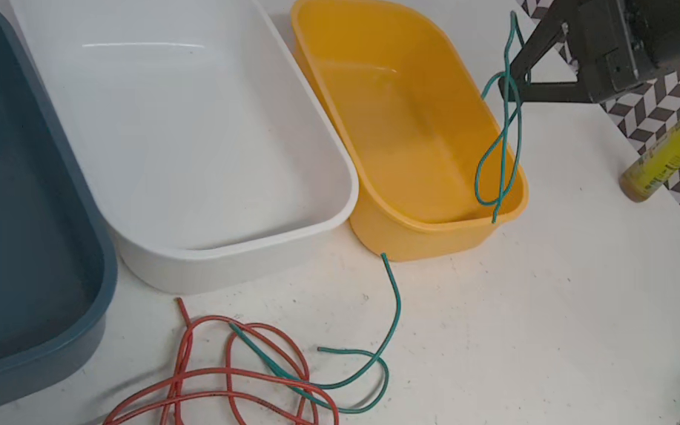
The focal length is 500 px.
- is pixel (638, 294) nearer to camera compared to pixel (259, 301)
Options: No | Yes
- No
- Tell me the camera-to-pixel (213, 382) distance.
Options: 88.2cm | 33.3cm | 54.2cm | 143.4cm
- 33.3cm
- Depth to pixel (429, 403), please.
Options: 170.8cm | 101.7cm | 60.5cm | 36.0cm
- 36.0cm
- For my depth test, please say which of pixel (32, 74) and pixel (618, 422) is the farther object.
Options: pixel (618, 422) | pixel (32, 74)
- pixel (618, 422)
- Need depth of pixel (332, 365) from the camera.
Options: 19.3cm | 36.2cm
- 36.2cm
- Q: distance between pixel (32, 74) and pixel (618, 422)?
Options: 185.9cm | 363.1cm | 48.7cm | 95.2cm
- 48.7cm
